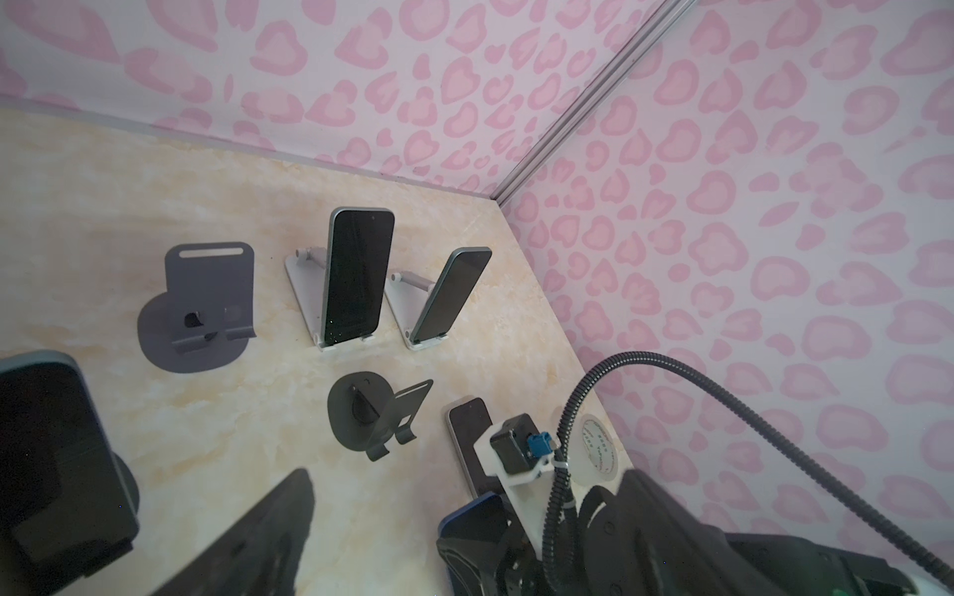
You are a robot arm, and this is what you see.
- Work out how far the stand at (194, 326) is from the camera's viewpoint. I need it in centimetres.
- That's 27.4 cm.
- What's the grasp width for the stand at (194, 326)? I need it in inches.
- Approximately 4.1 in.
